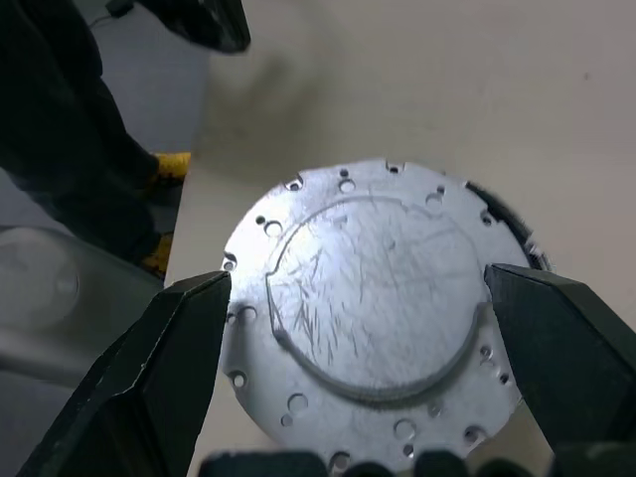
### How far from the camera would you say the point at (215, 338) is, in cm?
9.1 centimeters.

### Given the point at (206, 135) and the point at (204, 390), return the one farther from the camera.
The point at (206, 135).

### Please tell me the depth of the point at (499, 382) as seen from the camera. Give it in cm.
9.0 centimeters.

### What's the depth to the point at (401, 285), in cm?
9.9 centimeters.

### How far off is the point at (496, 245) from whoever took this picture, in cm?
10.2 centimeters.

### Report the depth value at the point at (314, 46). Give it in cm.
21.2 centimeters.

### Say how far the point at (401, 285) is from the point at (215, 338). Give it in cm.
4.7 centimeters.

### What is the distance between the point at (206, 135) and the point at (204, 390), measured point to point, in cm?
13.7 centimeters.

